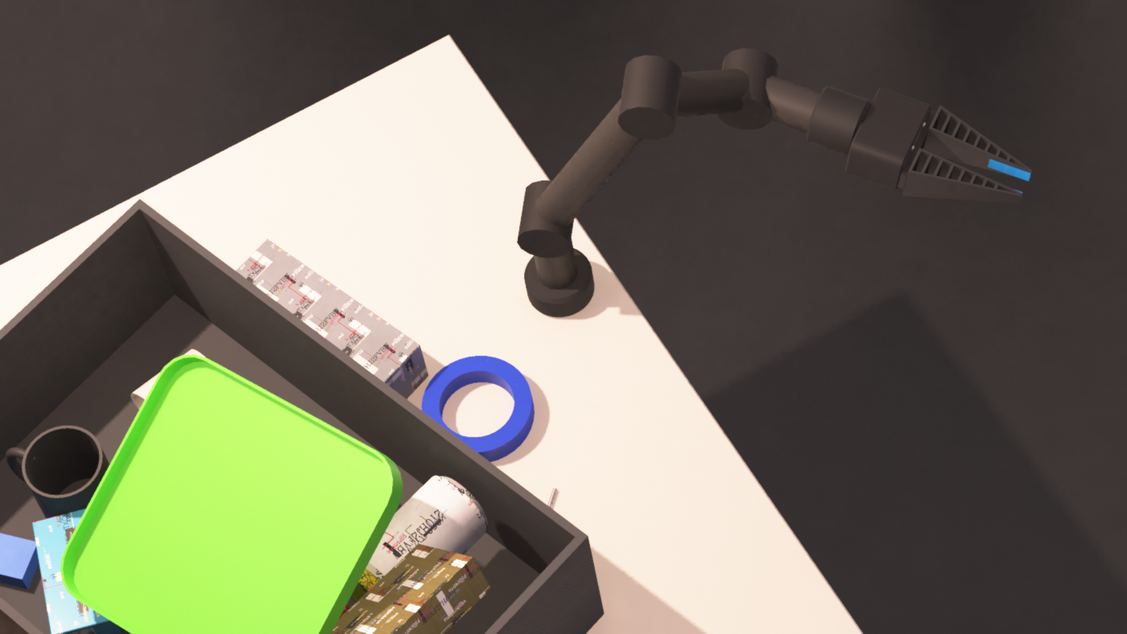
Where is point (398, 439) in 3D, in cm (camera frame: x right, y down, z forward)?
(-16.1, 12.0, 296.3)

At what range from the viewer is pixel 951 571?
3.881 m

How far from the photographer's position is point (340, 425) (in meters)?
3.063

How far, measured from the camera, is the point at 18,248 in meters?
4.280

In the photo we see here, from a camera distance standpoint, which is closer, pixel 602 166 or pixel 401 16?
pixel 602 166

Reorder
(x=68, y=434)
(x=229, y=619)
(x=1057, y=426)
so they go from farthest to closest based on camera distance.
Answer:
(x=1057, y=426)
(x=68, y=434)
(x=229, y=619)

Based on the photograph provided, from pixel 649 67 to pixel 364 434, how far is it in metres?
0.513

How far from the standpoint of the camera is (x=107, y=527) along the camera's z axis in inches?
112.97

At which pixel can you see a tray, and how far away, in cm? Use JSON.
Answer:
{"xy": [229, 513], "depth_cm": 281.7}

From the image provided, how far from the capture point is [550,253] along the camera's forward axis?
3.005 meters

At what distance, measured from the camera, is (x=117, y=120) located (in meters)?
4.376

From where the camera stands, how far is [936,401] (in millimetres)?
4009

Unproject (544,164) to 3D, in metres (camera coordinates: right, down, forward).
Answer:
(-0.027, -0.215, 4.263)

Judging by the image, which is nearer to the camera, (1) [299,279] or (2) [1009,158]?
(2) [1009,158]

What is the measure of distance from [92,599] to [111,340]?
35.7 centimetres

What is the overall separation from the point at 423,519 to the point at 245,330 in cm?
34.6

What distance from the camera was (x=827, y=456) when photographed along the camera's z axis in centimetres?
398.3

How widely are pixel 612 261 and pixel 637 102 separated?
4.636 feet
